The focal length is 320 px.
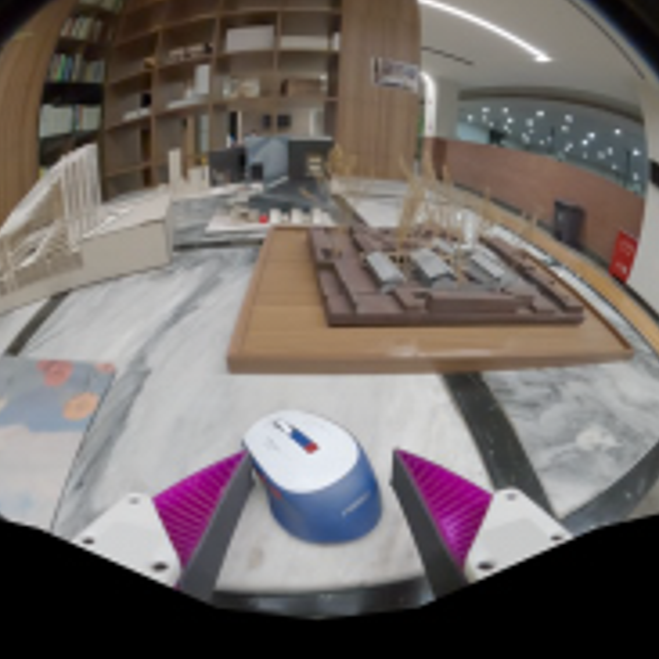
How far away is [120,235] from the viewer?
423 millimetres

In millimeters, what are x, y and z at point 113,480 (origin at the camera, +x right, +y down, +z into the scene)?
(-159, 112, 171)

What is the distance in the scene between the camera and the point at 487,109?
16.808 ft

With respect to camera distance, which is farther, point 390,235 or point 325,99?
point 325,99

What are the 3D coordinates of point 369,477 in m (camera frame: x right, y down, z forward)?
(0.023, 0.082, 0.161)

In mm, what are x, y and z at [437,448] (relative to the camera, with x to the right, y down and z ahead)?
(86, 93, 225)

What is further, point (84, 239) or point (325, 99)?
point (325, 99)

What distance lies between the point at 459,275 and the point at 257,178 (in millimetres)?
505

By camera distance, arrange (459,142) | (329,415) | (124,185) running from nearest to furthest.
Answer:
(329,415), (124,185), (459,142)

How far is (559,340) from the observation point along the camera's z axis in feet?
1.157

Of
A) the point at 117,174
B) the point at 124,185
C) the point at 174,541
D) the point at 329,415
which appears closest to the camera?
the point at 174,541

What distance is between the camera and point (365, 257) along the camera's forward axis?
0.433 metres

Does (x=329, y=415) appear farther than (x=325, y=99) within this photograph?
No

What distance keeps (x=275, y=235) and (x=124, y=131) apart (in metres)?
3.227

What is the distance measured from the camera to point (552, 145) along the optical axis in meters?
4.104

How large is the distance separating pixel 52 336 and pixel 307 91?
3196mm

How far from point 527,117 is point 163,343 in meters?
7.386

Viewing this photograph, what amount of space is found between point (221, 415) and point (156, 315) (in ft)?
0.657

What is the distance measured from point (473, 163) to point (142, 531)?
734.3 centimetres

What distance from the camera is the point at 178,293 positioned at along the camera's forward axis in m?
0.410

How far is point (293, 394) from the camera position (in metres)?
0.268

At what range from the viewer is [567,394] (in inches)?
10.82

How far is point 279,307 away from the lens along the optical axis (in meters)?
0.369
